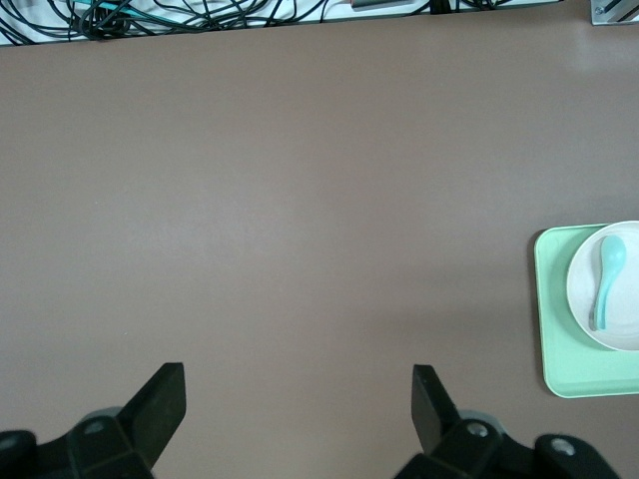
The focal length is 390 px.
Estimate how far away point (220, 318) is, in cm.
61.4
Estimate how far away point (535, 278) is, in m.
0.604
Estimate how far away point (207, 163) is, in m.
0.617
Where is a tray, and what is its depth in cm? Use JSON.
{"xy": [582, 368], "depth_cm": 59.9}
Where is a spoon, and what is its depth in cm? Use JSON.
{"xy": [613, 248], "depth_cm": 58.4}
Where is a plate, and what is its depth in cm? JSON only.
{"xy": [620, 334], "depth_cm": 59.4}
